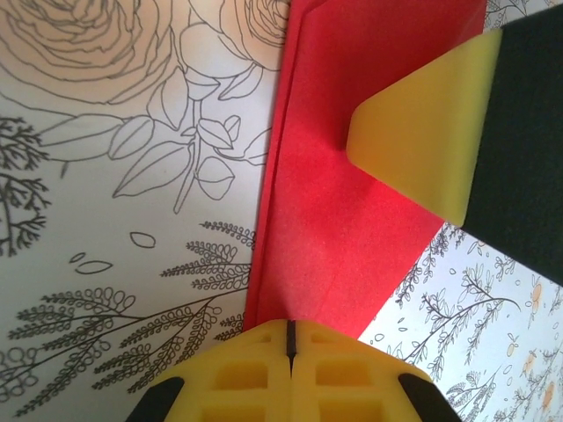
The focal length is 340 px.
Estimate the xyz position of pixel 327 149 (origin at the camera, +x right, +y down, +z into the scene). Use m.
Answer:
(0.012, -0.017, 0.094)

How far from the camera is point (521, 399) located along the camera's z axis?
0.735 feet

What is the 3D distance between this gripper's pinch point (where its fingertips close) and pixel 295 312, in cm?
0.7

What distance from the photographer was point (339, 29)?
9.1 centimetres

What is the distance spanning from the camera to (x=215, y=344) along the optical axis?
0.084 meters

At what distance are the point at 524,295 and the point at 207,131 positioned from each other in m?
0.217

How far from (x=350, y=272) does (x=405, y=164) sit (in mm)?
47

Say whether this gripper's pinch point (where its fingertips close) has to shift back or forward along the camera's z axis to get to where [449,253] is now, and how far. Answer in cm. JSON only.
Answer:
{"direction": "forward", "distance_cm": 5.1}

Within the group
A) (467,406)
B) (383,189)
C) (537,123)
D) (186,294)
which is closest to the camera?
(537,123)

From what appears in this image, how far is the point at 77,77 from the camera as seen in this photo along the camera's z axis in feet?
0.200

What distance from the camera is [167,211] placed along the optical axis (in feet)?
0.240

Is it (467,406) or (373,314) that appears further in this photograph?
(467,406)

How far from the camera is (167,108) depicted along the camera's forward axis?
0.232 feet

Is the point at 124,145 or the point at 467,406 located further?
the point at 467,406

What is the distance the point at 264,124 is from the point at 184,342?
55 millimetres

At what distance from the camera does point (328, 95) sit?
0.302 feet

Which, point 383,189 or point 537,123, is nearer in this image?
point 537,123

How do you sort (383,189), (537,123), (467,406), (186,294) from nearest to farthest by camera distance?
(537,123) < (186,294) < (383,189) < (467,406)

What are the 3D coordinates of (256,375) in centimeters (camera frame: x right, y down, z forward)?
(-0.6, 3.4, 7.1)

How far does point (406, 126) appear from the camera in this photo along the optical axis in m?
0.073

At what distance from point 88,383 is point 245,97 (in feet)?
0.229

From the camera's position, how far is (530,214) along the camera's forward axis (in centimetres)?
5.7

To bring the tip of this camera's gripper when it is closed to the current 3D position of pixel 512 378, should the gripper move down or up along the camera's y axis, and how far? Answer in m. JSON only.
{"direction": "down", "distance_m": 0.069}

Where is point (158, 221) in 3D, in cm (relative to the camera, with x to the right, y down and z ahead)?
(-2.7, 0.2, 7.3)

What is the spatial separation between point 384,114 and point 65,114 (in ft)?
0.215

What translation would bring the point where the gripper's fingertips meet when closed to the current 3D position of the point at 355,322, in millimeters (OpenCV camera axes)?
(22, 3, 21)
